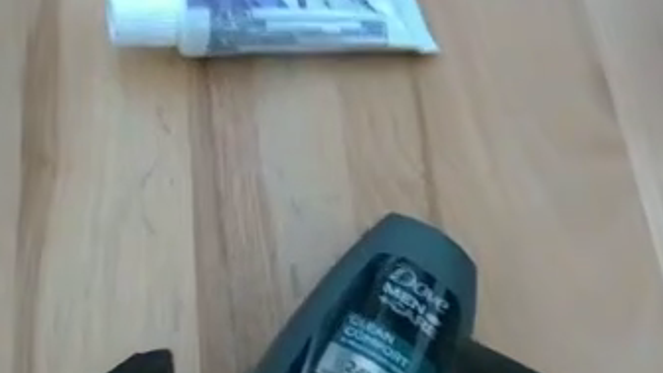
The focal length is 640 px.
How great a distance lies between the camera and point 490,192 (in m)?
0.199

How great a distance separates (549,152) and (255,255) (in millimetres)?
100

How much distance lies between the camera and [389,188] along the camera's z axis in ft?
0.629

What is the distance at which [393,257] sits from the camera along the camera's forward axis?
15.5cm

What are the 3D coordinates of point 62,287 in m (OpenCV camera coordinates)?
(-0.069, 0.026, 0.156)

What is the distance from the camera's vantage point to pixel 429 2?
225 millimetres

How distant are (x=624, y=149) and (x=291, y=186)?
0.110 meters

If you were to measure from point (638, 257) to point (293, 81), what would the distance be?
0.116 metres

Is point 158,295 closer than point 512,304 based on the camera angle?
Yes

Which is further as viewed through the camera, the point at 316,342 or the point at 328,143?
the point at 328,143

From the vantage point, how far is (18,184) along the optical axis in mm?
165

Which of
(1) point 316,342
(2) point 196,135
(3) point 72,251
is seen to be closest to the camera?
(1) point 316,342

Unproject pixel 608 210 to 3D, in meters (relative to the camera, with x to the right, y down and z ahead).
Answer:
(0.084, 0.008, 0.207)

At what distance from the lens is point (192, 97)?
189 millimetres

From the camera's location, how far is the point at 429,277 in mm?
153

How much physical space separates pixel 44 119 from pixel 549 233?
0.494 ft

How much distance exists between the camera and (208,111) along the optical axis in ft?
0.617

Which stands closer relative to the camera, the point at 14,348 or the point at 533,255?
the point at 14,348

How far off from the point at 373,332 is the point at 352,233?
0.049m

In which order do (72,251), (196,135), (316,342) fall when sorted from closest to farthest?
1. (316,342)
2. (72,251)
3. (196,135)

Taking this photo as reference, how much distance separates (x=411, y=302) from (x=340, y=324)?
18mm

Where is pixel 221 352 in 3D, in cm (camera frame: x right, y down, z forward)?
(-2.8, 4.3, 15.9)

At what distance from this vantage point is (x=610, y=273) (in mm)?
198
